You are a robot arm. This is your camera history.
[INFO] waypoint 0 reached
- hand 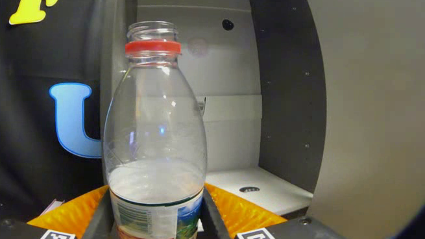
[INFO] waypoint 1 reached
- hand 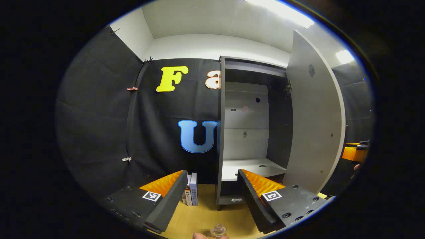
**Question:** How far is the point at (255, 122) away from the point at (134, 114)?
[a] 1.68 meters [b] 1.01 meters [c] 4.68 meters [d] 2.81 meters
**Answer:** b

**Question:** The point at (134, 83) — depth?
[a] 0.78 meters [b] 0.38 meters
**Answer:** a

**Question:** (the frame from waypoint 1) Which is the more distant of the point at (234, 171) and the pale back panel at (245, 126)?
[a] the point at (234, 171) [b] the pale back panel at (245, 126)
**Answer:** b

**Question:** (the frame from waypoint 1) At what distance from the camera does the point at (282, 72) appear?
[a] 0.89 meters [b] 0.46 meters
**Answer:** b

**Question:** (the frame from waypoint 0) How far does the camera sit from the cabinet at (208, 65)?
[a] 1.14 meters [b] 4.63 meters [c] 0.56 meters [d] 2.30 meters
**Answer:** c

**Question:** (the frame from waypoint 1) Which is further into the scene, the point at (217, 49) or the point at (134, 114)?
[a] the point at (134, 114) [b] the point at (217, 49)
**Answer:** b

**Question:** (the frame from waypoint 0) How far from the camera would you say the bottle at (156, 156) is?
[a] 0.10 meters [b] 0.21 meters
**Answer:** a

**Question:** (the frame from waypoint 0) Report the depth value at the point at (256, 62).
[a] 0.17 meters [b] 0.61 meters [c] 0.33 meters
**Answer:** b

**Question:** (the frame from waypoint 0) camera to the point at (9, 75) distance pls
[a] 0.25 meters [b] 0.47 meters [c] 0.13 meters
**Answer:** b

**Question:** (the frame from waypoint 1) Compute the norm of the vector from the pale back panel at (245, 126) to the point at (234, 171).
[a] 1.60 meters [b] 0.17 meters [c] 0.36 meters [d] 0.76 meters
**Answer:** c

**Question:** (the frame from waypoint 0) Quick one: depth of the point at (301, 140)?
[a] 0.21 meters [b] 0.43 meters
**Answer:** b

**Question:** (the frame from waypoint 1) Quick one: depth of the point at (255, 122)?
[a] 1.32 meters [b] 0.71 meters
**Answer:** b

